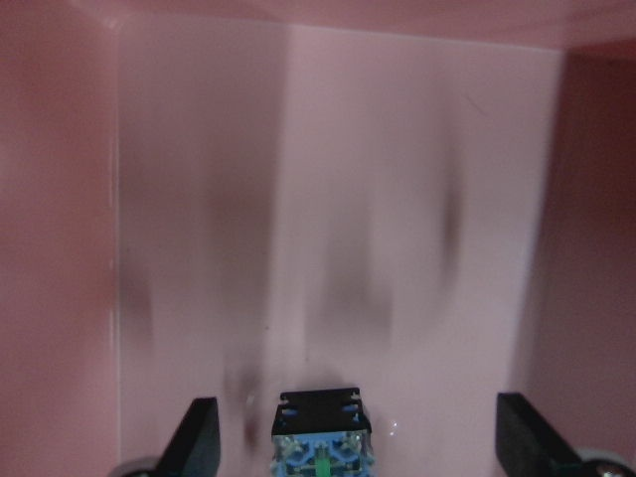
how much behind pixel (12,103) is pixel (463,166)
5.2 cm
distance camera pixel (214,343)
17.9 cm
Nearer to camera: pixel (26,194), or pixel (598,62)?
pixel (26,194)
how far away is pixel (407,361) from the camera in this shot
18.1 cm
